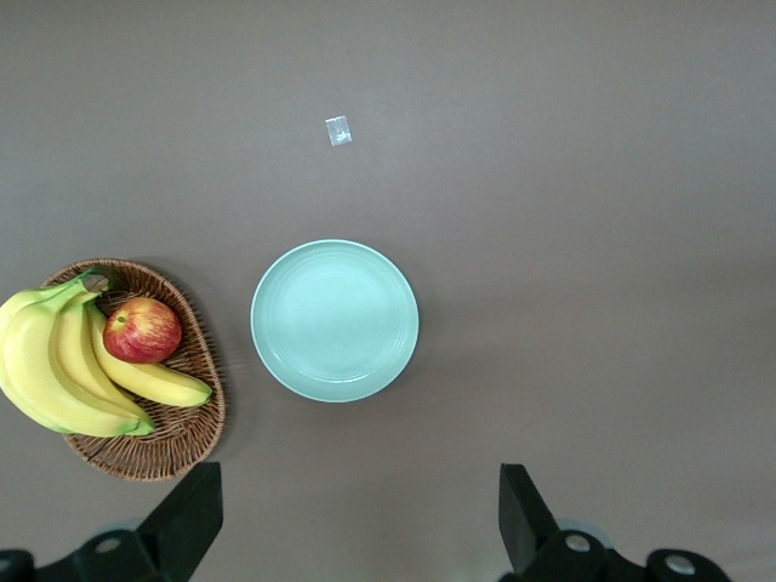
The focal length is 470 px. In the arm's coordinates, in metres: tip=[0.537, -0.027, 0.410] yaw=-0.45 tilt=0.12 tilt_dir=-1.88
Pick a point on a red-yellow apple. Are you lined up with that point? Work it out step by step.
Red-yellow apple: at (142, 329)
Where the gripper would land: (377, 279)
Offset right in the picture ≈ -0.254 m
Offset up in the picture ≈ -0.038 m
Picture right, in the arm's axes = (cos(yaw), sin(yaw)) = (cos(-0.45), sin(-0.45)) = (0.900, -0.435)
Picture up, in the arm's axes = (-sin(yaw), cos(yaw)) = (0.435, 0.900)
Move = offset right · picture right + offset up · picture up = -0.254 · (0.900, -0.435) + (-0.038) · (0.435, 0.900) = (-0.245, 0.076) m
New position = tip + move = (0.537, -0.027) + (-0.245, 0.076) = (0.292, 0.049) m
Distance to move = √((-0.245)² + 0.076²) = 0.257 m
Lined up (within 0.02 m)? 0.257 ≥ 0.02, so no
